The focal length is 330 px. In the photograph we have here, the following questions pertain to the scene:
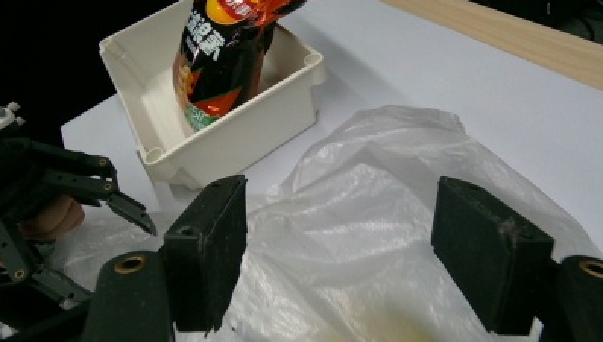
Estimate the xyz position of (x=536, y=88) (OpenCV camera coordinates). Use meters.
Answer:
(0.241, -0.084, 0.332)

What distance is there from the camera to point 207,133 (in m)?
0.302

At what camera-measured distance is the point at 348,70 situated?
0.427 meters

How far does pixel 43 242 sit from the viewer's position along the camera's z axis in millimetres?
273

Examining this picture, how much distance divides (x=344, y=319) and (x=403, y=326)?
0.043 metres

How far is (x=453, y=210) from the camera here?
3.48 inches

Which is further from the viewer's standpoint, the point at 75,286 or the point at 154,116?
the point at 154,116

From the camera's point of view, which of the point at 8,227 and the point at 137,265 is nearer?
the point at 137,265

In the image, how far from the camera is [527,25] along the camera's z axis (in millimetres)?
425

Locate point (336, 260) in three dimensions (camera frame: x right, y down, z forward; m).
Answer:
(0.029, 0.075, 0.274)

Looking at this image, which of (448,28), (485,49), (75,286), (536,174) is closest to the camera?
(75,286)

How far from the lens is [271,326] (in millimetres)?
252

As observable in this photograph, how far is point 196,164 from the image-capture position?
0.322 metres

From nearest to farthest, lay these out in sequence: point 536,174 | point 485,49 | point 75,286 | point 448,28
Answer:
point 75,286 < point 536,174 < point 485,49 < point 448,28

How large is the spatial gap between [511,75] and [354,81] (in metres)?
0.172

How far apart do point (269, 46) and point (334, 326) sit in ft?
0.994

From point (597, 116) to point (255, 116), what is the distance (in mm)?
317

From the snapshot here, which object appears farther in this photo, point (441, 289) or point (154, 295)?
point (441, 289)

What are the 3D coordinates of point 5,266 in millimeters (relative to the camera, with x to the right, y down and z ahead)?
(-194, 63, 218)

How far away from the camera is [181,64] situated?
1.179ft

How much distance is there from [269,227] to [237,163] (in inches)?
3.51

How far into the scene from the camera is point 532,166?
0.284 meters
